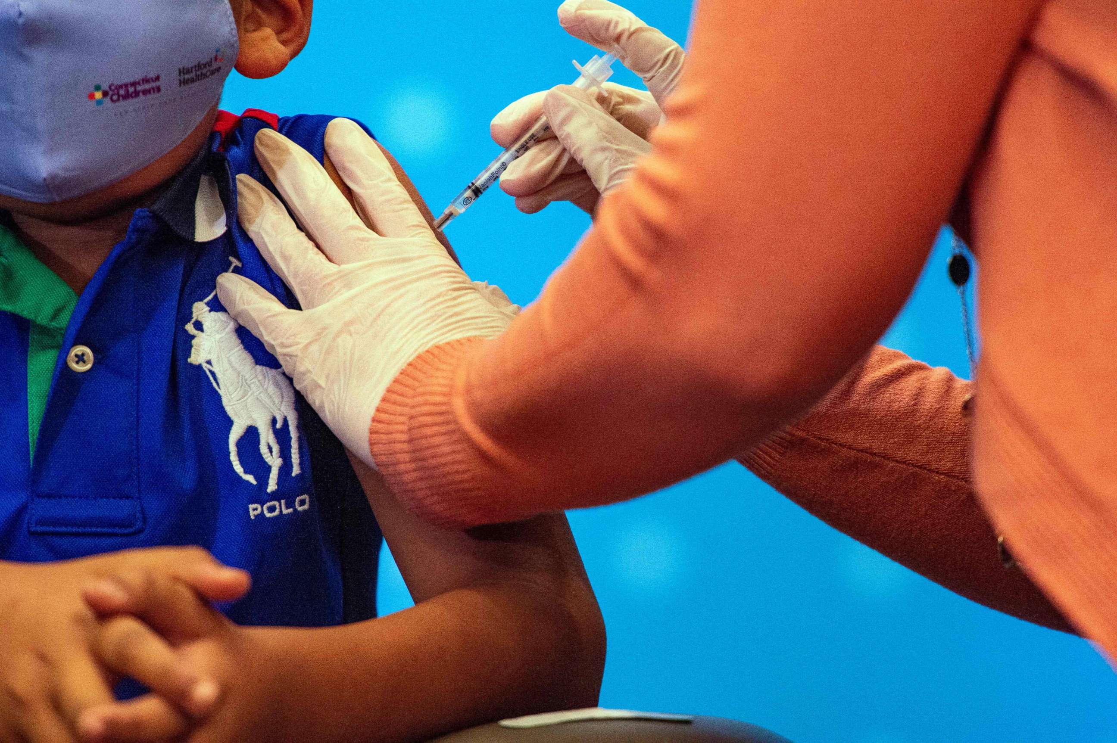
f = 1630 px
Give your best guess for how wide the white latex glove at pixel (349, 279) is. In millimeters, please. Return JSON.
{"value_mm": 109}

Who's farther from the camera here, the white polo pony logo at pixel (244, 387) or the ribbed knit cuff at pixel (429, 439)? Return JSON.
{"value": "white polo pony logo"}

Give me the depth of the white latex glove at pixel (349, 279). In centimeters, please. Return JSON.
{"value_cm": 84.3}

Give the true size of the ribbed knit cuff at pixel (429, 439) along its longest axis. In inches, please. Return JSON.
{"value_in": 3.0}

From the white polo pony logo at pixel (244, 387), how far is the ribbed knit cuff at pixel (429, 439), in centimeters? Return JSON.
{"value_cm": 17.1}

